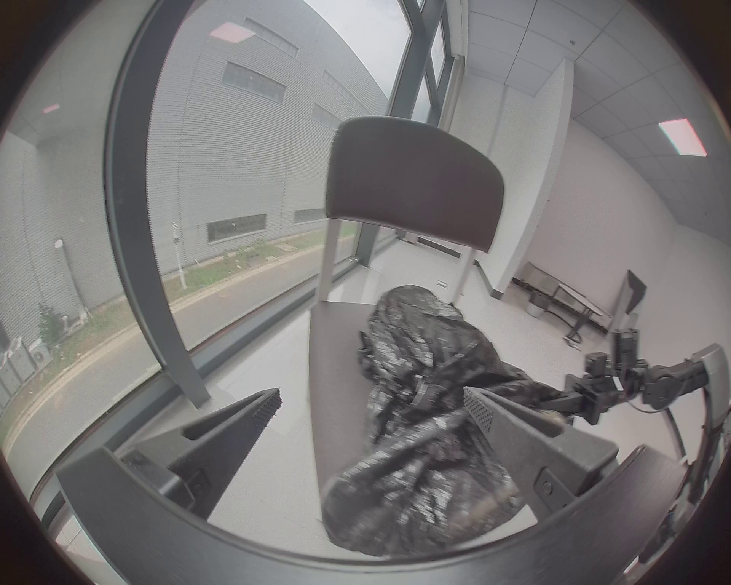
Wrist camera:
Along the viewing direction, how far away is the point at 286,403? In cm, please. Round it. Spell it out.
Fifty-nine centimetres.
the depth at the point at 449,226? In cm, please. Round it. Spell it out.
Thirty-six centimetres.
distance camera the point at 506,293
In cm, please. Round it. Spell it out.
Two hundred fifteen centimetres.
